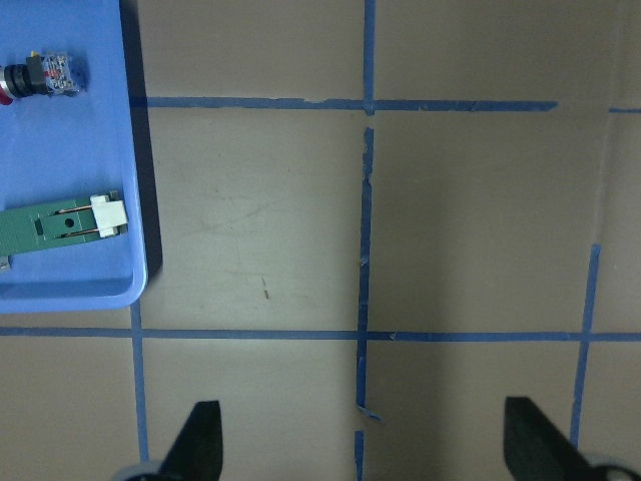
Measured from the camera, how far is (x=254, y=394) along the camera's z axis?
0.51 metres

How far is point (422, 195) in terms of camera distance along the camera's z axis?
18.60 inches

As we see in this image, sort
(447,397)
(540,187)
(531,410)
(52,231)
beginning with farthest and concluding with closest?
(447,397) → (540,187) → (52,231) → (531,410)

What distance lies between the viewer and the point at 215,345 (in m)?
0.50

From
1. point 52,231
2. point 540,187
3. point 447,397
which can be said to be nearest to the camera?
point 52,231

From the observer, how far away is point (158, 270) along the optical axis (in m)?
0.48

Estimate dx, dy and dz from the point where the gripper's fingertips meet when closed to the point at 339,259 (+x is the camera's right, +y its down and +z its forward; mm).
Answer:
(4, -40, 324)

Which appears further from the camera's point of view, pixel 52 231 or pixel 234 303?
pixel 234 303

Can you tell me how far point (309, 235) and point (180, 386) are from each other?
219 millimetres

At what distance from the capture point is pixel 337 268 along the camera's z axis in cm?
48.6

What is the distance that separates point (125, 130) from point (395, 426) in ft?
1.36

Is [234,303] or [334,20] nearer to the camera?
[334,20]

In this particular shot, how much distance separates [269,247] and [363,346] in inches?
5.78

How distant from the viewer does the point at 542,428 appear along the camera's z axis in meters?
0.12

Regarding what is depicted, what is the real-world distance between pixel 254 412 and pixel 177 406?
0.09 m

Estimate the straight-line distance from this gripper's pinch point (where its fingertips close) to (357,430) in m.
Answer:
0.39

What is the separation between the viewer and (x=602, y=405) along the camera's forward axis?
1.690 feet

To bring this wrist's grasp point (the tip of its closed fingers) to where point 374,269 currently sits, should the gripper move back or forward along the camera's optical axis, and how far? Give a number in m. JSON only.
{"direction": "forward", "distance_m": 0.326}

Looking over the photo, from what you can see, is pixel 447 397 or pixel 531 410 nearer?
pixel 531 410

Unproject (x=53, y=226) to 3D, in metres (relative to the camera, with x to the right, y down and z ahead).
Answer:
(-0.249, -0.014, 0.429)

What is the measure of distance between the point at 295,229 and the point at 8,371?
0.35m

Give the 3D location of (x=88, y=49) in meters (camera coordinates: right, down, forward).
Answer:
(-0.226, -0.186, 0.446)

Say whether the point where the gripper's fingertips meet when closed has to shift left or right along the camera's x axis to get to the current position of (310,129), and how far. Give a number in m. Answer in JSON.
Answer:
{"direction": "left", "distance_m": 0.025}

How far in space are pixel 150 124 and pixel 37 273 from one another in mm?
197

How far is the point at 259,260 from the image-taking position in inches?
19.06

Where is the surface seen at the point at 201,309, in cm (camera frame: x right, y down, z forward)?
(-12.9, 7.1, 49.3)

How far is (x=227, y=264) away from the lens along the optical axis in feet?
1.59
